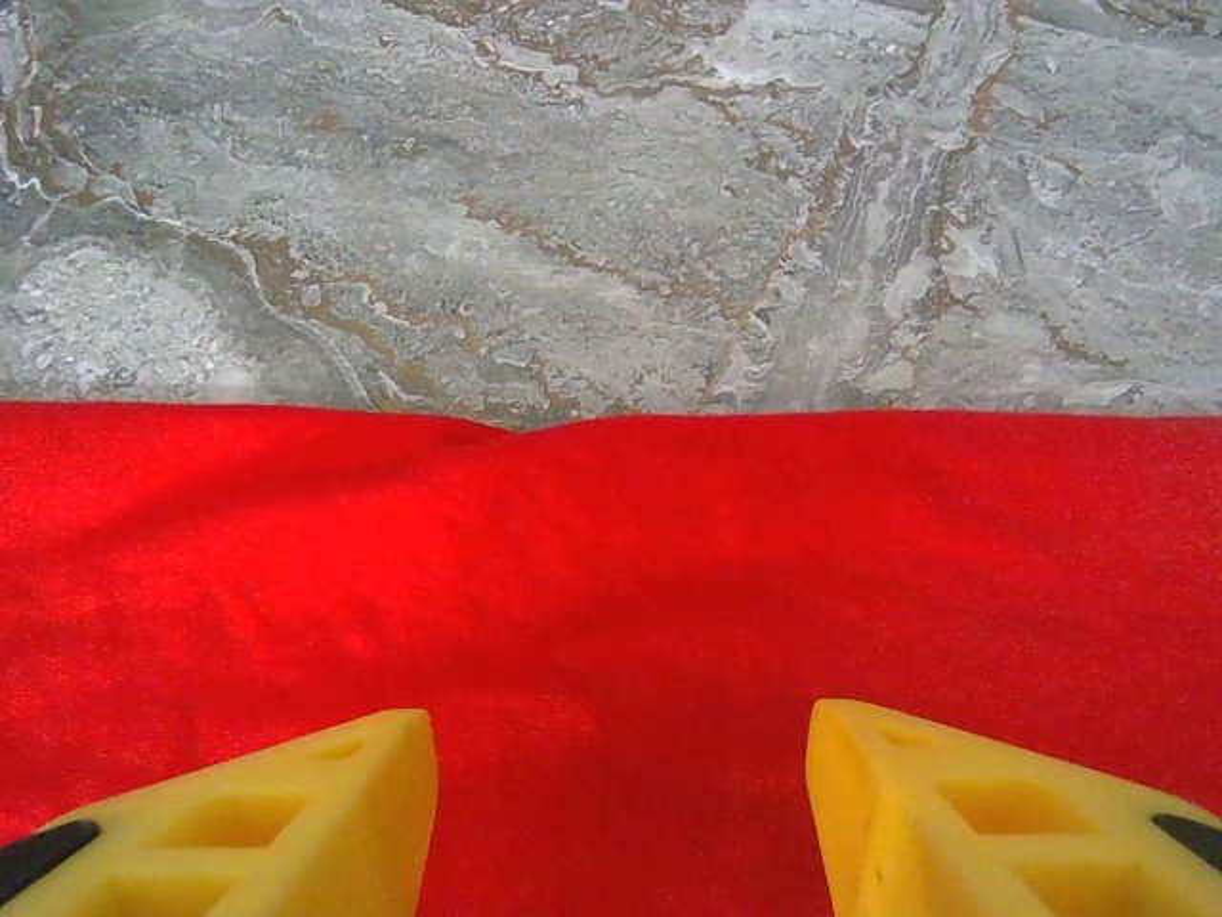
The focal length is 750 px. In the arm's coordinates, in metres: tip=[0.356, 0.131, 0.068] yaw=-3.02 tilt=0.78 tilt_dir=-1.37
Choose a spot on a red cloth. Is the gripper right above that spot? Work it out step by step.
Red cloth: pixel (621, 606)
Spot straight below the gripper: (640, 734)
Gap right in the image ≈ -0.002 m
Gap up in the image ≈ 0.023 m
Image right, in the arm's axes = (cos(yaw), sin(yaw)) = (cos(-3.02), sin(-3.02)) = (-0.993, -0.121)
Image up, in the arm's axes = (-sin(yaw), cos(yaw)) = (0.121, -0.993)
Move = gap right · image right + gap up · image up = -0.002 · (-0.993, -0.121) + 0.023 · (0.121, -0.993) = (0.005, -0.023) m
Target = tip + move = (0.356, 0.131) + (0.005, -0.023) = (0.361, 0.108) m
Distance to move = √(0.005² + (-0.023)²) = 0.024 m
Lined up (within 0.02 m)? 0.024 ≥ 0.02, so no
